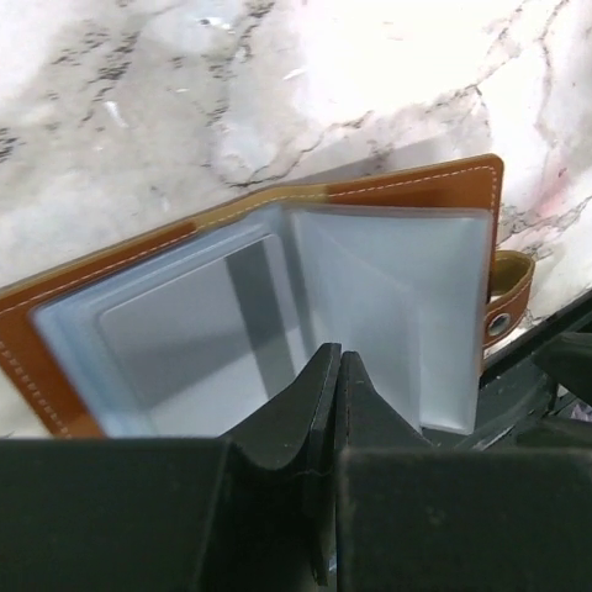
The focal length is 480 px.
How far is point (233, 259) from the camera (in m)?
0.14
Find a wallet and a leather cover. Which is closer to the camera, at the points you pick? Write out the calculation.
Wallet: at (165, 333), depth ≈ 13.6 cm
Leather cover: at (470, 181), depth ≈ 15.8 cm
Compare the depths: 13.6 < 15.8
Closer to the camera: wallet
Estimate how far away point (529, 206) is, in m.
0.25
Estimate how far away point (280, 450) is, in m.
0.07
